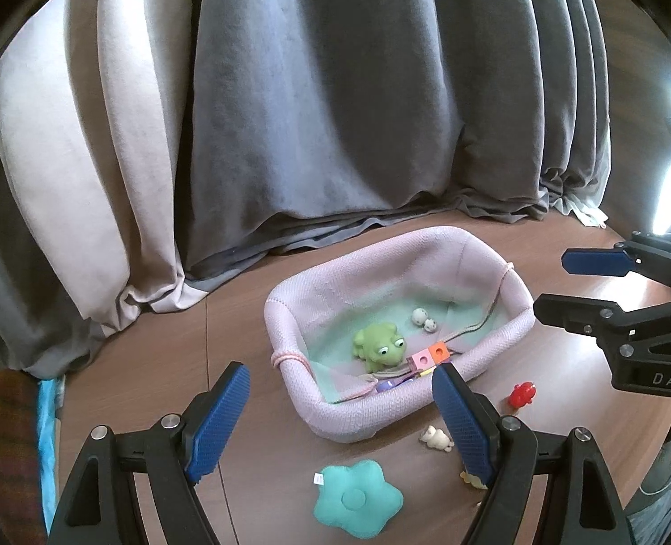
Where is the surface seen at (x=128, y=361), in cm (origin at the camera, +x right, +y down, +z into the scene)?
(-33.9, 13.8, 34.0)

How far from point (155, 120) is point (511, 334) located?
0.424m

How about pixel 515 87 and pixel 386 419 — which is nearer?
pixel 386 419

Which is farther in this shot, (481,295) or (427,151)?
(427,151)

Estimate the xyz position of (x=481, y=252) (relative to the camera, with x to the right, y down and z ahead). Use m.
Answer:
(0.151, -0.023, 0.257)

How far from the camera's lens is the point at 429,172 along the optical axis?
0.441 meters

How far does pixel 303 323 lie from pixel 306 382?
0.249ft

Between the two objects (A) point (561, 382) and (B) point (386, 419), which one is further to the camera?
(A) point (561, 382)

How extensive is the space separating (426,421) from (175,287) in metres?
0.417

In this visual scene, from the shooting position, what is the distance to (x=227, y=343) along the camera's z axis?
34.9cm

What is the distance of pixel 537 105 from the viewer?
0.292 m

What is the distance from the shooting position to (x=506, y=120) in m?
0.349

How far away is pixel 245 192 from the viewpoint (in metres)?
0.341

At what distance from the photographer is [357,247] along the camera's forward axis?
472 millimetres

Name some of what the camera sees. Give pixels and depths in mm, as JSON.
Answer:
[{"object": "teal star-shaped cushion", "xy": [359, 499], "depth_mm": 173}]

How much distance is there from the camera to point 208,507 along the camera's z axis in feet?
0.605

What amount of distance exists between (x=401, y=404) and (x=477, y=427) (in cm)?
10.8

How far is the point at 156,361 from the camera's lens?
0.336 m
